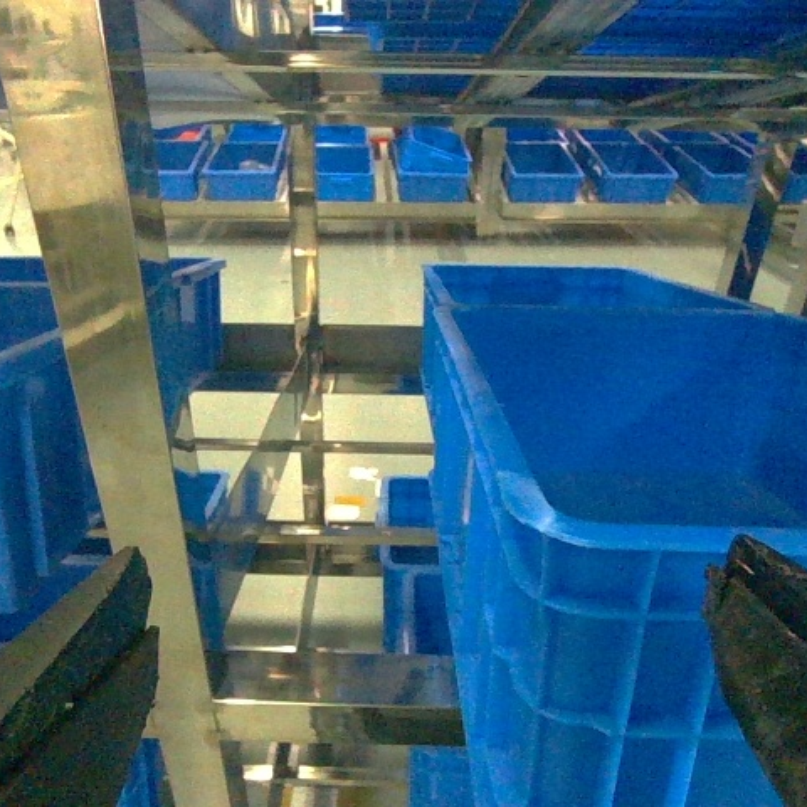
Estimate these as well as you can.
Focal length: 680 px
Input: sideways + vertical offset from gripper axis to the blue tray @ (584,592)
[centimetres] Write numbers in words.
Output: right by six centimetres, then down by nine centimetres
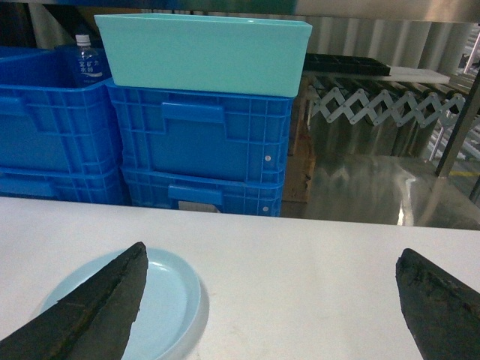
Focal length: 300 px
Input: sideways + vertical offset from gripper axis to the teal box
[centimetres] Write numbers in words.
Output: left by eight centimetres, then up by two centimetres
